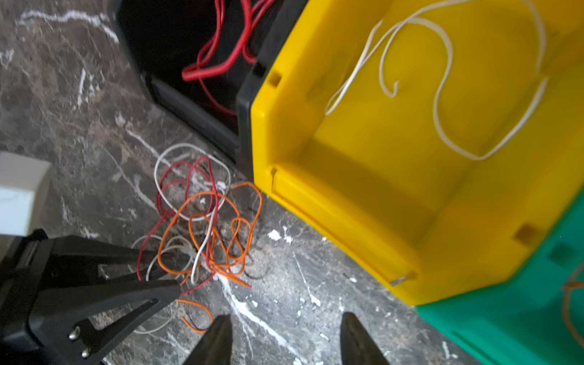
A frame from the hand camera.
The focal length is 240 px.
Query: Please give distance of pixel column 398, row 91 from pixel column 172, row 306. Give it in centimetres. Just the number.
Result: 25.8
Query: Please give distance of pixel column 395, row 207 from pixel column 147, row 172. Give it in centimetres. Just the number.
Result: 22.8
Query: Please give distance of pixel column 220, row 15 from pixel column 294, row 220. Give it in centimetres. Just the number.
Result: 16.3
Query: What distance is pixel column 6, row 68 from the camera at, in centimetres? Just the number.
Result: 31.3
Query: how far away is pixel column 398, row 91 from the camera in this shot
Give it in centimetres. Just the number.
Result: 16.9
Query: What is the distance between the camera and pixel column 147, row 172, in centimetres? Just the number.
Result: 23.8
Query: Report the depth value at pixel column 294, row 220. Give it in centimetres. Just the number.
Result: 19.3
